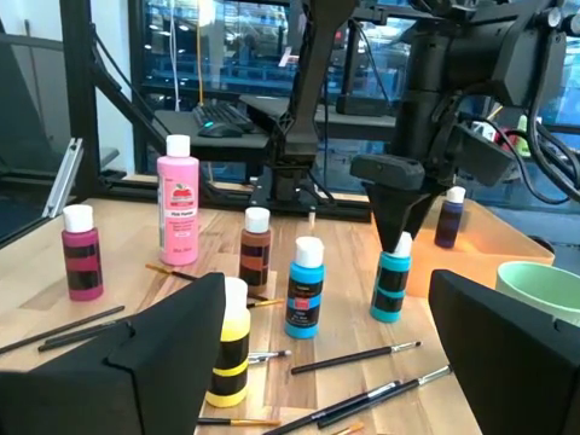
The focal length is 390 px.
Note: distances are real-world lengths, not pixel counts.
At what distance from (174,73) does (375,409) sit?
126.87 inches

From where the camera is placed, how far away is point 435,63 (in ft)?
1.110

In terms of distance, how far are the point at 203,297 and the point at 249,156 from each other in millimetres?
997

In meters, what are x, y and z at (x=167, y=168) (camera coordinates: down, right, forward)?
(-0.058, -0.146, 0.469)

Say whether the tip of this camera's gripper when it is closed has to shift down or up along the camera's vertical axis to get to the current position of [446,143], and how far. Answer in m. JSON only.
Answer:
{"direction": "up", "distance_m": 0.086}

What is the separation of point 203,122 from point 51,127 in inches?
35.94

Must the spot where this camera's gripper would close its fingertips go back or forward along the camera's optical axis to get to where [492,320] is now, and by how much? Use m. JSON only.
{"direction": "back", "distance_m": 0.031}

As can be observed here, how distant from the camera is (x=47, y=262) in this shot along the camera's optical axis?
0.491 m

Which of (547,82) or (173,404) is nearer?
(173,404)

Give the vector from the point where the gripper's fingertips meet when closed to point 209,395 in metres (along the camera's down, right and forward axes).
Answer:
(0.120, -0.075, 0.195)

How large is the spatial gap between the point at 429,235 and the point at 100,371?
687mm

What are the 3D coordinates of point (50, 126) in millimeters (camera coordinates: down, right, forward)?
(-390, -1025, 1679)

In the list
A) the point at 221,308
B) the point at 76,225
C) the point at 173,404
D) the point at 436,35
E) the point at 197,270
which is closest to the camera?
the point at 173,404

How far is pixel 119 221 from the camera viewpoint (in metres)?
0.637

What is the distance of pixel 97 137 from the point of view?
2.307 feet

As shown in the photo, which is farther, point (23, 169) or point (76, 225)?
point (23, 169)

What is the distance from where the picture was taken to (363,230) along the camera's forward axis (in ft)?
2.296

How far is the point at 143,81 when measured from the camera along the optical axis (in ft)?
10.262

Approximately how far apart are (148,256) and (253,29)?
2889 mm

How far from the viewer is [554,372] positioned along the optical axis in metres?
0.062

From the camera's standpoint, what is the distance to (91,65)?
653mm

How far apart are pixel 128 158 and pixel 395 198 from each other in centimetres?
225.6

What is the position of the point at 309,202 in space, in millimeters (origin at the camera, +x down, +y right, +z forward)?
(-29, 38, 739)

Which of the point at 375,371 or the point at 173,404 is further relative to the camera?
the point at 375,371

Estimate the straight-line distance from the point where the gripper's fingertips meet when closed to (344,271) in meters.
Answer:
0.442

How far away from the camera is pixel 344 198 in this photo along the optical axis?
0.852 m

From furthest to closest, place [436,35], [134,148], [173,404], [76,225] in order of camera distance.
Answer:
[134,148] > [76,225] > [436,35] > [173,404]
